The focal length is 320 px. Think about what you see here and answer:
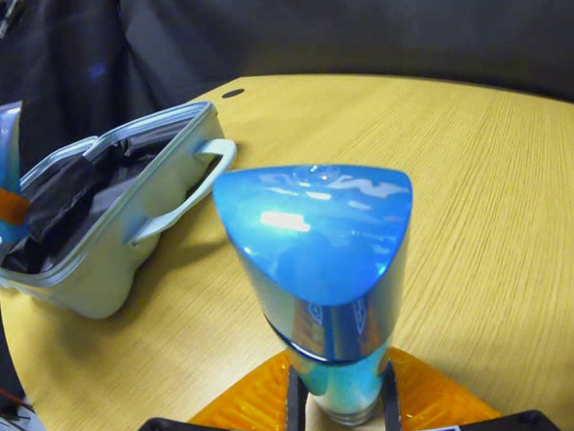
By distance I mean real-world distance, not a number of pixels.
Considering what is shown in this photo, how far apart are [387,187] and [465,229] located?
0.638ft

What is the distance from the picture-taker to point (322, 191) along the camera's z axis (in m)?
0.067

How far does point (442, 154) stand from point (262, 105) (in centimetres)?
37.2

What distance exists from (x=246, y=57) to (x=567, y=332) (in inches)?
33.37

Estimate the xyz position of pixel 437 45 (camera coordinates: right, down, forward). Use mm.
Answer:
(245, -342, 424)

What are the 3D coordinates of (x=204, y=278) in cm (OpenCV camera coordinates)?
(-7.3, 6.0, 25.9)

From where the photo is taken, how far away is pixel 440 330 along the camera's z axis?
166 millimetres

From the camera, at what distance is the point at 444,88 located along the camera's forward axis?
44.1 cm

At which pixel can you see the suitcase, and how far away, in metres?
(107,266), 0.233 metres

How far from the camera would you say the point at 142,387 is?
7.46 inches

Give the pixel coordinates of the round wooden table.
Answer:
(547, 247)

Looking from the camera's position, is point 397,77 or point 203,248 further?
point 397,77

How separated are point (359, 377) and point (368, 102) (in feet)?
1.514

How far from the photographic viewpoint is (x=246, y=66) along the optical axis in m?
0.733

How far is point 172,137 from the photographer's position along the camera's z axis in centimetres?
41.3

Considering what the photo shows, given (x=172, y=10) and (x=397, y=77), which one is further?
(x=172, y=10)

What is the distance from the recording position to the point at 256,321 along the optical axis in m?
0.212

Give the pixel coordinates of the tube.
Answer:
(2, 149)

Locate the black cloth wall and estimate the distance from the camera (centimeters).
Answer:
[401, 22], 43.0 centimeters

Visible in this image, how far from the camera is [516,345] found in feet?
0.446

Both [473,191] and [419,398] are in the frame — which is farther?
[473,191]

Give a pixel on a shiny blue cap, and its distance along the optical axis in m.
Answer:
[317, 247], 0.059 m
